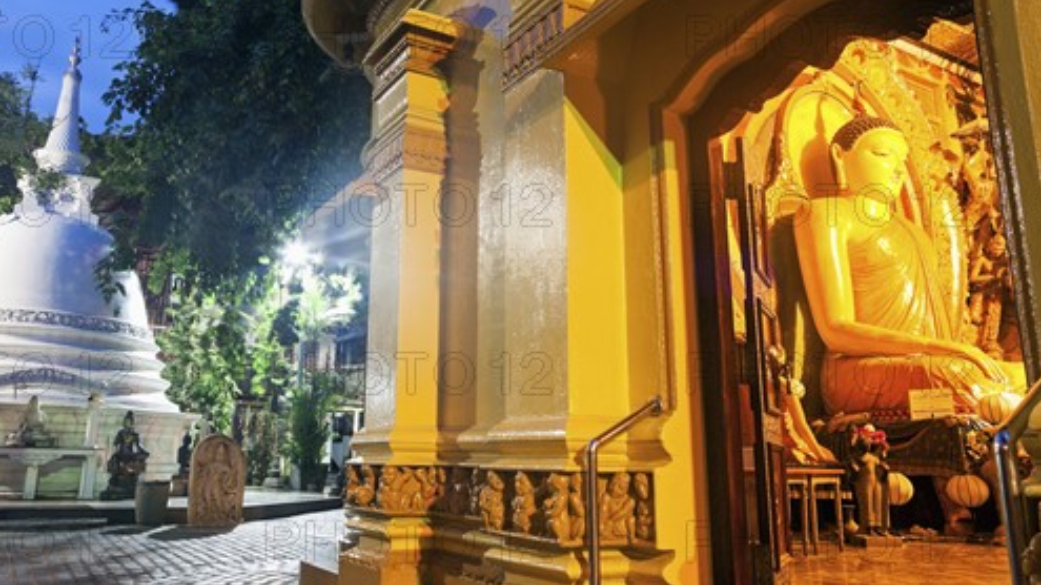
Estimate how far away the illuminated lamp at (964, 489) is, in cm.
685.2
